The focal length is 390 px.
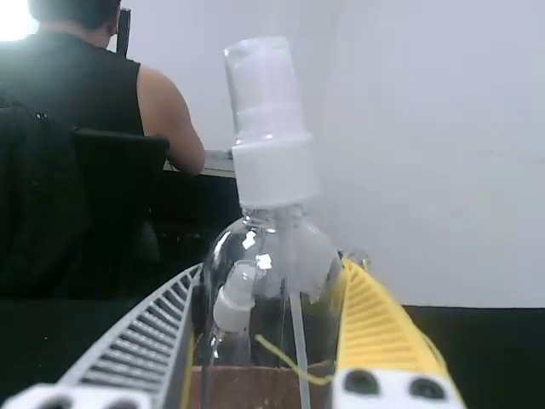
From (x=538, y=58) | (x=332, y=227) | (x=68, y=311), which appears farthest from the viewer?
(x=332, y=227)

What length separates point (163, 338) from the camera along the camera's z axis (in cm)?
9.2

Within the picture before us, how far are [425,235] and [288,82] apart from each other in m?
0.896

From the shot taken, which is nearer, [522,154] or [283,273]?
[283,273]

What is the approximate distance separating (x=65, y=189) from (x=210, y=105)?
1.159 m

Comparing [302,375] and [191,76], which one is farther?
[191,76]

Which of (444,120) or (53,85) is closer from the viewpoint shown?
(53,85)

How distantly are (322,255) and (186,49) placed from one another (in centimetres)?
167.4

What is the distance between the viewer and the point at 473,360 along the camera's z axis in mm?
438

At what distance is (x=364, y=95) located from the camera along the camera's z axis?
3.906ft

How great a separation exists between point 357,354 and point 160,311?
0.050 metres

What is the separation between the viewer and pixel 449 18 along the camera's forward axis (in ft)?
3.032

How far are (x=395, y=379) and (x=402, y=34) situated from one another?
1159mm

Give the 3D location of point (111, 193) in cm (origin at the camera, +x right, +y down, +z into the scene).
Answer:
(-23.4, -0.8, 60.3)

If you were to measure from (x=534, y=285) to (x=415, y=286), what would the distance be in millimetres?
281

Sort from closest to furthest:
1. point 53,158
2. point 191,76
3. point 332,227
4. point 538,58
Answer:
point 53,158 < point 538,58 < point 332,227 < point 191,76

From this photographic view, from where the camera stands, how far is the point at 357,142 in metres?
1.186

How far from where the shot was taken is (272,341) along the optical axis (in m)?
0.108

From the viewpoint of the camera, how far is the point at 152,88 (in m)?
0.674

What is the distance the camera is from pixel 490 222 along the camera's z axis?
0.766 metres

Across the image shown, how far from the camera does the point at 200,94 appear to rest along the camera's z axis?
1.631 m

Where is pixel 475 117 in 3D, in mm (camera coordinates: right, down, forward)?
(449, -172, 820)

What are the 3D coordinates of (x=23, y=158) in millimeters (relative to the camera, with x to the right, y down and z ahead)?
(-308, -53, 502)
